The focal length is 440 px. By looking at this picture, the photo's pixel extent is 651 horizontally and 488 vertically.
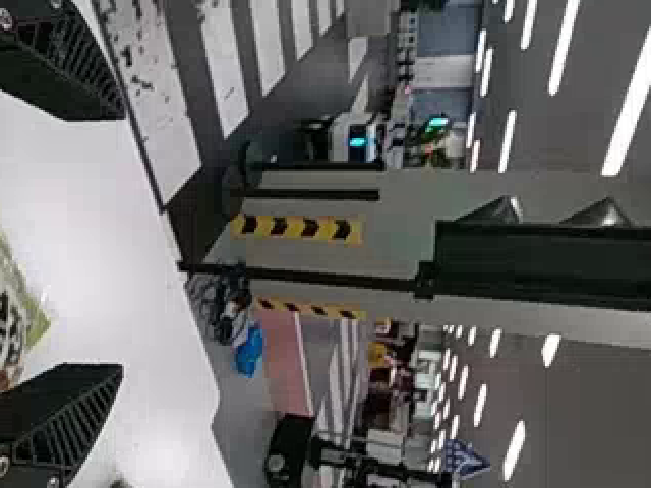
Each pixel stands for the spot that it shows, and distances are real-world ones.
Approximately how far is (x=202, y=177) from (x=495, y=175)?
184.8cm

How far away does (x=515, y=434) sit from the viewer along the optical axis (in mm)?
7074

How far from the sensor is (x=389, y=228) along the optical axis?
2493mm

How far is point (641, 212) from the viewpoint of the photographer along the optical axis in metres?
2.453

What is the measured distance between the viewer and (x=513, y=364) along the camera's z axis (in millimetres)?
7790

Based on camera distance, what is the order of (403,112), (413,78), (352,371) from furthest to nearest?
1. (413,78)
2. (403,112)
3. (352,371)

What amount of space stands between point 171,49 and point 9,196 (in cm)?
177.9

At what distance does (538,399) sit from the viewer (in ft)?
21.819

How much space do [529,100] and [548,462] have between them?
203.33 inches

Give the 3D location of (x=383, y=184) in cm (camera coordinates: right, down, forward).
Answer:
(36.9, -39.4, 293.7)

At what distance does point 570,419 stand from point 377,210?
468.1 centimetres

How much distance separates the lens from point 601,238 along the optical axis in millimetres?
1561

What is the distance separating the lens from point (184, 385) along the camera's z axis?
71.5 cm

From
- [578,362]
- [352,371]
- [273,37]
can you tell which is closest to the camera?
[273,37]

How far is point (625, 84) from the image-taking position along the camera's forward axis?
3820mm

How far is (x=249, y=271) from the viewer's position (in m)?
1.806

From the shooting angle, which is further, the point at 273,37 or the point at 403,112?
the point at 403,112

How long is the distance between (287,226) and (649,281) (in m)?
1.673

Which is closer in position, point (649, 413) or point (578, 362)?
point (649, 413)

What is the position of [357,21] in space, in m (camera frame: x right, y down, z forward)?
(0.408, -2.998, 5.945)

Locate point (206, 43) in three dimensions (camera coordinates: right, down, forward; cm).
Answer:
(-61.1, -102.5, 219.5)

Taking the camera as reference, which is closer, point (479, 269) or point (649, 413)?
point (479, 269)

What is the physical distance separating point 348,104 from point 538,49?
2884 mm
